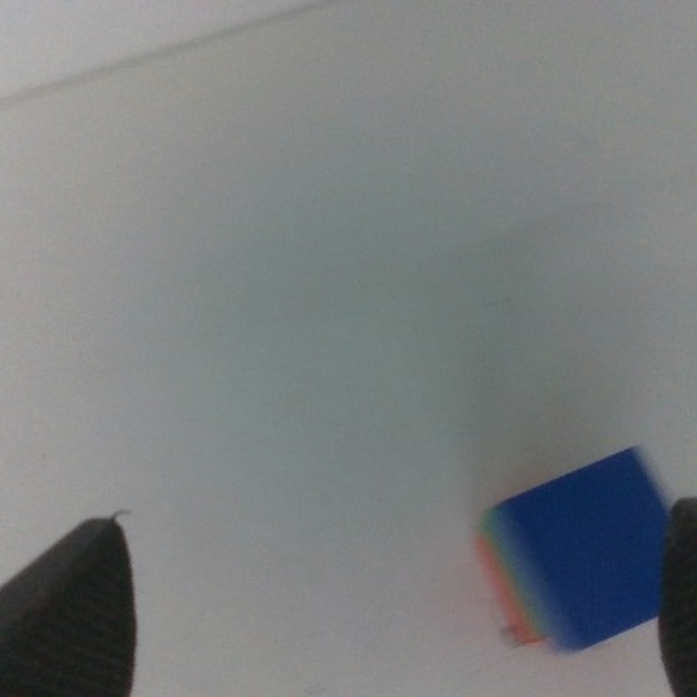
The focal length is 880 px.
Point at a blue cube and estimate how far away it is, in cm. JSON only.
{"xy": [585, 564], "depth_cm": 27.2}
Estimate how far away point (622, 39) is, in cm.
50.3
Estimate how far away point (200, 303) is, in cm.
46.8
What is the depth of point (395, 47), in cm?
50.9
